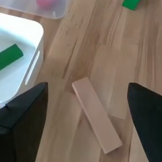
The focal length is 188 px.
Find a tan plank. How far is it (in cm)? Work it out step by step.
Location: (96, 121)
Edge pixels: (78, 79), (113, 149)
Size in the image = sqrt((113 - 78)**2 + (149 - 79)**2) = 78 px
Real size ~ 12.1 cm
Distance = focal length * real size / size in the image = 188 * 12.1 / 78 = 29.2 cm
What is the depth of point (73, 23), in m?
0.40
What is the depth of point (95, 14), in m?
0.42
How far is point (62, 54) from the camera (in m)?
0.36
